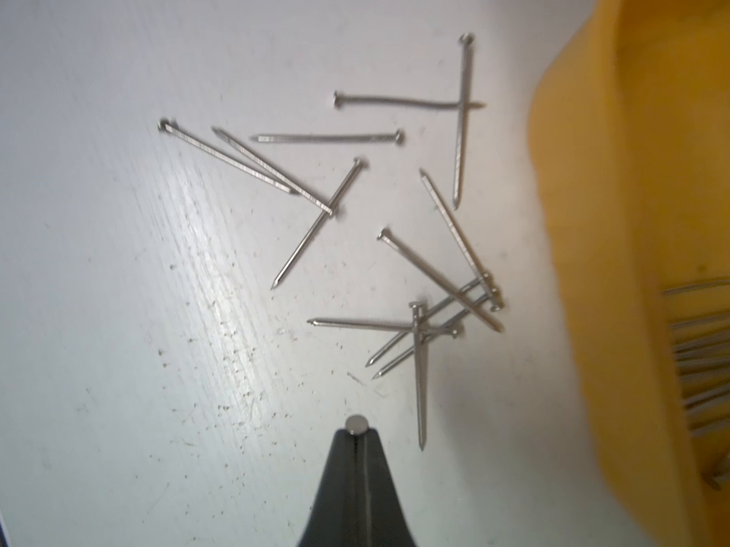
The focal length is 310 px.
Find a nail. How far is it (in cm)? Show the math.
Location: (169, 128)
Opposite edges: (159, 122), (286, 185)
Span in the image = sqrt((286 - 159)**2 + (185 - 122)**2) = 142 px
Actual span ~ 7.0 cm
Depth = focal length * actual span / span in the image = 310 * 7.0 / 142 = 15.3 cm
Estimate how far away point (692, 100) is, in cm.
14.6
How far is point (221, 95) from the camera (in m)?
0.152
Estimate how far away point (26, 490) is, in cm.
16.4
